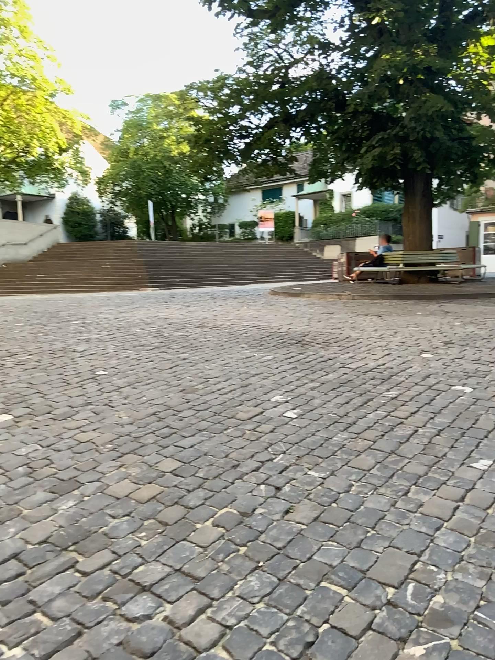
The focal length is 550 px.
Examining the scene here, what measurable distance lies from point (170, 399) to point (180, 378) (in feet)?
1.95

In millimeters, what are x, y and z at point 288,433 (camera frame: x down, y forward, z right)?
(712, 3543, 273)

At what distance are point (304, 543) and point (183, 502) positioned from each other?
26.4 inches

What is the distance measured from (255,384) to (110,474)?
6.16ft

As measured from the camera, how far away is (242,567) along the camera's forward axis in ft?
7.04

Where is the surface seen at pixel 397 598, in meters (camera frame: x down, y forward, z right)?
(0.98, 1.95, 0.53)

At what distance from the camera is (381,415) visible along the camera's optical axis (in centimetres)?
382

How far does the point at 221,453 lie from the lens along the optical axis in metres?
3.24

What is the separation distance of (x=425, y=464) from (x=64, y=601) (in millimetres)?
1949

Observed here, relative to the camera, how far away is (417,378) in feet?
15.5

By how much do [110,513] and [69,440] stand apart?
3.34 ft

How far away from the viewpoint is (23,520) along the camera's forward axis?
2539 mm

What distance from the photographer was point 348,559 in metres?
2.17

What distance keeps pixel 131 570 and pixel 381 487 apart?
4.23 ft

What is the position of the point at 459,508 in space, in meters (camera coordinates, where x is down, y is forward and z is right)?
(0.85, 2.53, 0.98)

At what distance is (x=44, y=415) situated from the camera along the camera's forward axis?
13.1ft

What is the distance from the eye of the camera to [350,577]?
2062 mm

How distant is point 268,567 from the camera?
2139 millimetres
